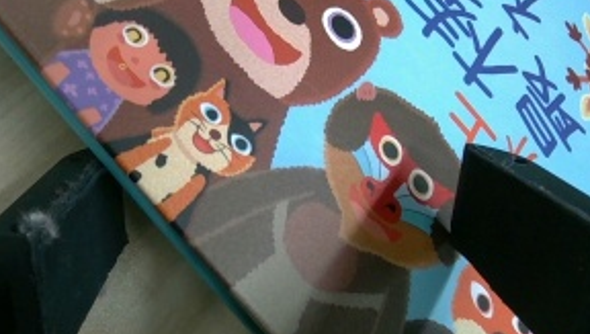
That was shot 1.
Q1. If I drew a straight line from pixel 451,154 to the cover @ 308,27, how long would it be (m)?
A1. about 0.050 m

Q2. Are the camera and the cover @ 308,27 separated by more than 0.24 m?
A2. no

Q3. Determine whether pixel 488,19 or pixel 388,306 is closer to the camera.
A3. pixel 388,306

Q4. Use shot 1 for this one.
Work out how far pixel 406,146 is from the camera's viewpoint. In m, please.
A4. about 0.109 m

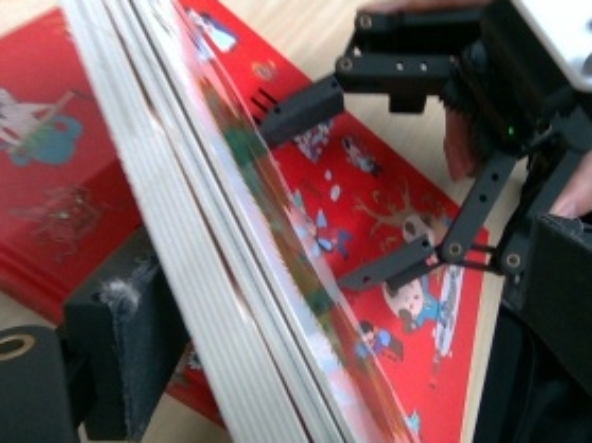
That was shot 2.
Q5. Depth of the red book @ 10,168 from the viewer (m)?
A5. about 0.155 m

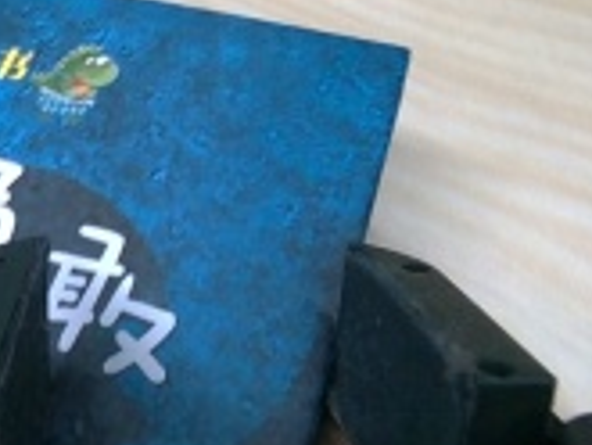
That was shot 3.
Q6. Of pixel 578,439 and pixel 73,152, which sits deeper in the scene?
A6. pixel 73,152

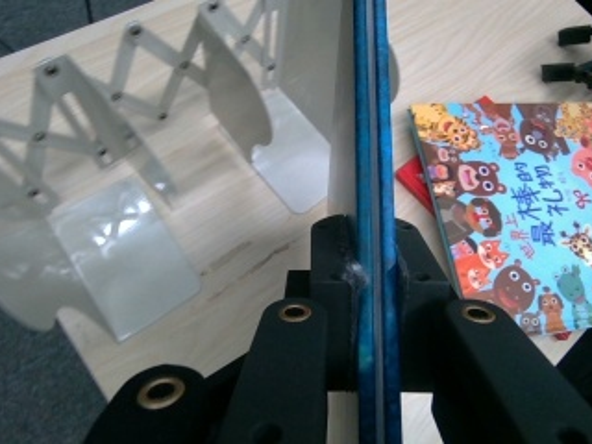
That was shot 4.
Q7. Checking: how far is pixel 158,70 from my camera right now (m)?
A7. about 0.458 m

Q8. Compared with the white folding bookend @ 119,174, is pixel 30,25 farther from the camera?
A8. yes

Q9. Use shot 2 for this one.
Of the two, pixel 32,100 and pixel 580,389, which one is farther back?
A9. pixel 580,389

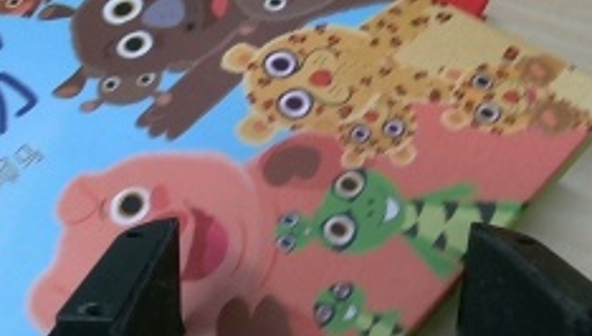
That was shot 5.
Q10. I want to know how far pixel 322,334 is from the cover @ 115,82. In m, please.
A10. about 0.090 m

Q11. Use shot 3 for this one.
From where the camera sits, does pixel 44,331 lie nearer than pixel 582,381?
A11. yes

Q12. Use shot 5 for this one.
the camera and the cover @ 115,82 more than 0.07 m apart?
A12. yes

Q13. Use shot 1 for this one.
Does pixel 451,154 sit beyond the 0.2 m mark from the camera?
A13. no

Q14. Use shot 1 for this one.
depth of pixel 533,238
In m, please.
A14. about 0.081 m

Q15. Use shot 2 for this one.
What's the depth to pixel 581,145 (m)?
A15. about 0.172 m

